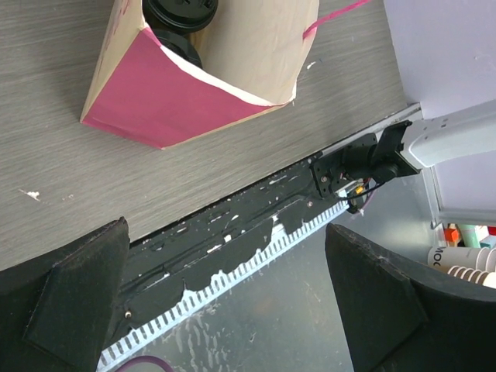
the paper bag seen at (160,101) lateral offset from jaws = left 2.1 inches
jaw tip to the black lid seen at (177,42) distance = 10.2 inches
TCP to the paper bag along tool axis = 5.4 inches
